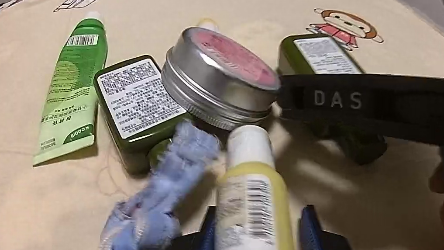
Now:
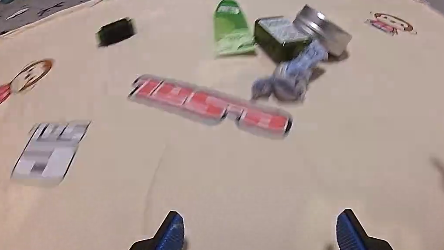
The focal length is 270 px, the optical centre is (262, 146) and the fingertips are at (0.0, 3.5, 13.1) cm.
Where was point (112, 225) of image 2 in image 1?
out of view
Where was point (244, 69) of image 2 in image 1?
[67, 204]
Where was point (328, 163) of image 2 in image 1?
out of view
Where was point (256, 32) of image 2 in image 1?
[97, 98]
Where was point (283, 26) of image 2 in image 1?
[138, 85]
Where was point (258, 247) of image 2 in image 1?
out of view
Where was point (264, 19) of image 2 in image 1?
[111, 69]
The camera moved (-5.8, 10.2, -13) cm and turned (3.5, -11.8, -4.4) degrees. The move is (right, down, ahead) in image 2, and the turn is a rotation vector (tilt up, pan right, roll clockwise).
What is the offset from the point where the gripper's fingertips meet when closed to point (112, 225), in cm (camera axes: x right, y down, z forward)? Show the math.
In image 1: out of view, so can't triangulate
Depth ≈ 13.3 cm
Right of the camera ≈ -8.6 cm
Down from the camera ≈ 4.6 cm
Offset = (right, down, depth) − fingertips = (-8.6, 4.6, 13.3) − (0.0, 3.5, 13.1) = (-8.6, 1.1, 0.2) cm
If I closed now, would that point be between the fingertips? no
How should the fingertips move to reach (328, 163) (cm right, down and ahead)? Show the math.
In image 1: out of view, so can't triangulate
Depth ≈ 17.6 cm
Right of the camera = (x − centre x) × depth ÷ focal length = (328 − 262) × 17.6 ÷ 270 = 4.3 cm
Down from the camera = (y − centre y) × depth ÷ focal length = (163 − 146) × 17.6 ÷ 270 = 1.1 cm
Offset = (right, down, depth) − fingertips = (4.3, 1.1, 17.6) − (0.0, 3.5, 13.1) = (4.3, -2.4, 4.5) cm
If I closed now, would that point be between the fingertips? no
